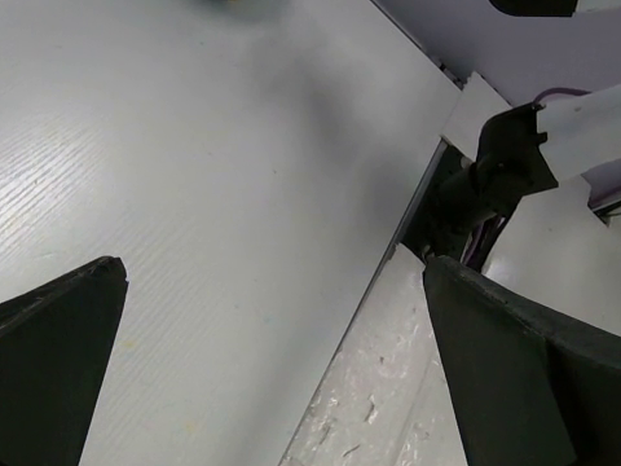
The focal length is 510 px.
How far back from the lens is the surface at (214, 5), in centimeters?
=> The surface at (214, 5) sits about 53.6 cm away.
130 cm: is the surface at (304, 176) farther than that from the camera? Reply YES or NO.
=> NO
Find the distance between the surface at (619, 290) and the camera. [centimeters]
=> Estimated at 75.7 cm.
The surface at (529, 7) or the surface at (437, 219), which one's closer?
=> The surface at (529, 7) is the nearer one.
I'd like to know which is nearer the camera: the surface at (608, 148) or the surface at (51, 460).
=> The nearer one is the surface at (51, 460).
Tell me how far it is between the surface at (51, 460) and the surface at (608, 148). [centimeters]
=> roughly 48.1 cm
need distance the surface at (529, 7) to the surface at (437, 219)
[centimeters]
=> It's about 25.9 cm.
